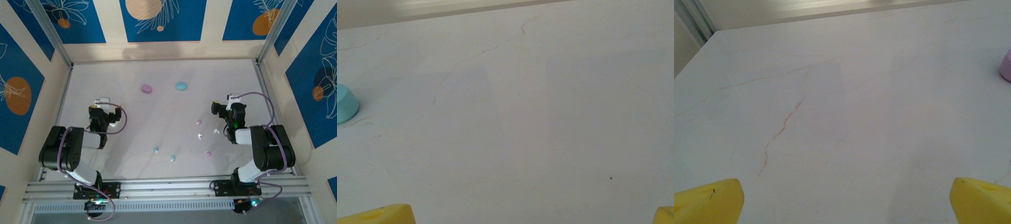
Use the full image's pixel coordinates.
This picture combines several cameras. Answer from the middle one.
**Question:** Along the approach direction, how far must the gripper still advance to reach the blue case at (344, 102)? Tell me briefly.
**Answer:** Roughly 15.2 cm.

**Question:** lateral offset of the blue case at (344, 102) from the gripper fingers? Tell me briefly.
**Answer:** Best guess: 18.6 cm to the left.

